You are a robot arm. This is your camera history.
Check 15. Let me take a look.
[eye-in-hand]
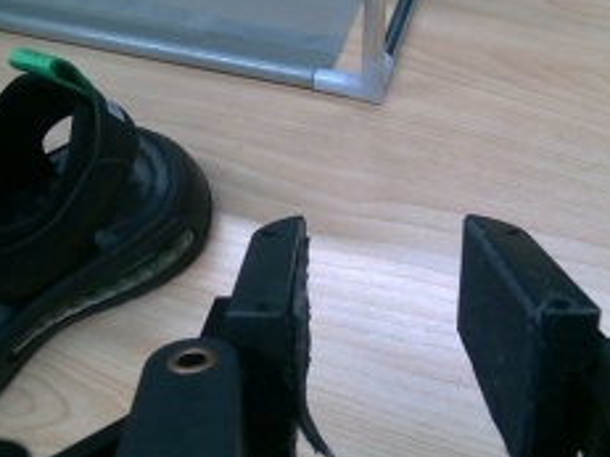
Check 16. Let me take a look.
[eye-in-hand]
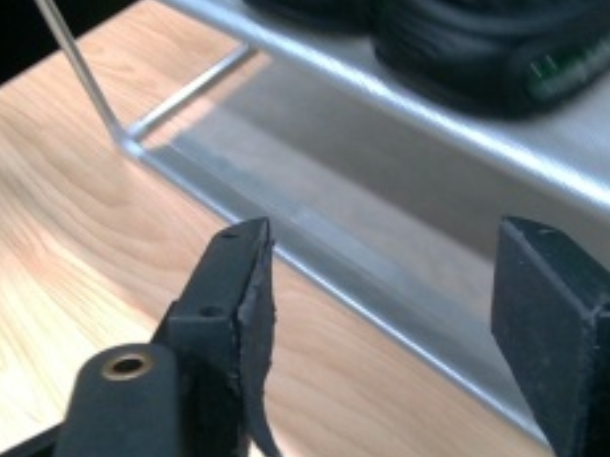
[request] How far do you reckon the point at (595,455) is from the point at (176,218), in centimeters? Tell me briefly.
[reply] That's roughly 37.4 cm.
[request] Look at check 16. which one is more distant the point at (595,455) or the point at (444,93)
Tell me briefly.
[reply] It would be the point at (444,93).
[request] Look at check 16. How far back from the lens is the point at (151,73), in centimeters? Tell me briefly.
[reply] It's about 53.2 cm away.
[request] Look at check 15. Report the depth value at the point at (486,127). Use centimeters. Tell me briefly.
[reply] I'd estimate 27.5 cm.
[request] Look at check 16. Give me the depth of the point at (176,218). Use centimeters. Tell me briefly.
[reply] Looks like 42.4 cm.
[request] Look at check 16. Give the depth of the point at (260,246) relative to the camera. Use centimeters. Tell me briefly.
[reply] Roughly 9.4 cm.
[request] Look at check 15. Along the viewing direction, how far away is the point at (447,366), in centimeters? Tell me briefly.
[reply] The depth is 21.6 cm.
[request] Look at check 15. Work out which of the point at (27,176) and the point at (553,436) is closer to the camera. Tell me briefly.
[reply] That would be the point at (553,436).
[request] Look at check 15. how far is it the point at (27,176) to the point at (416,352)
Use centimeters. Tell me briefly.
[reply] Around 16.9 cm.
